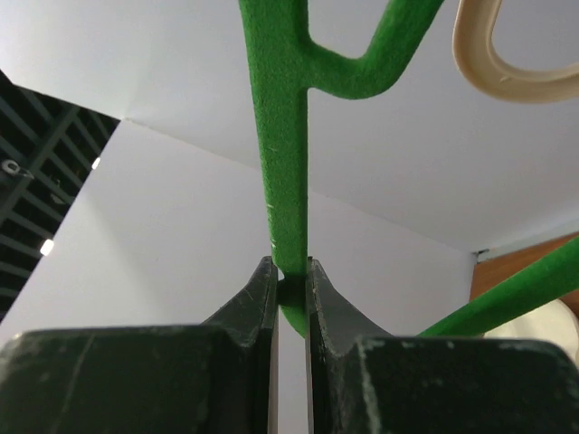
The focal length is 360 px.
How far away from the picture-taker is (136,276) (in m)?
0.759

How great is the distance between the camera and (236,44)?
53.8 centimetres

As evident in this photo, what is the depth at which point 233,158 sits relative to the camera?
85.5 centimetres

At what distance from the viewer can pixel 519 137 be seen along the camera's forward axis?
1.686ft

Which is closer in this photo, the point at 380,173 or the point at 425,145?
the point at 425,145

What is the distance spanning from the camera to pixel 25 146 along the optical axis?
84.14 inches

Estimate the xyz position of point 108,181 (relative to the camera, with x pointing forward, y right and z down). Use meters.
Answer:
(0.805, -0.429, -0.094)

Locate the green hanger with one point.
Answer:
(289,181)

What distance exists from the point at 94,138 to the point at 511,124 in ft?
9.920

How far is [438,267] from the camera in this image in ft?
2.859

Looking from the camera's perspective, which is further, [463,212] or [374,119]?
[463,212]

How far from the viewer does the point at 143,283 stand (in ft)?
2.485

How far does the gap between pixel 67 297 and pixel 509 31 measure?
0.869m

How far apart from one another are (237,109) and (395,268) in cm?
50.7

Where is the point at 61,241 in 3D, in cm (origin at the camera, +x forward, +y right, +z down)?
(75.6, -50.4, 4.2)

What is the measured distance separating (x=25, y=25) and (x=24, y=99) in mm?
1755

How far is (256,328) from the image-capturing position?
7.6 centimetres

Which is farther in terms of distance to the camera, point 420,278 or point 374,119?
point 420,278
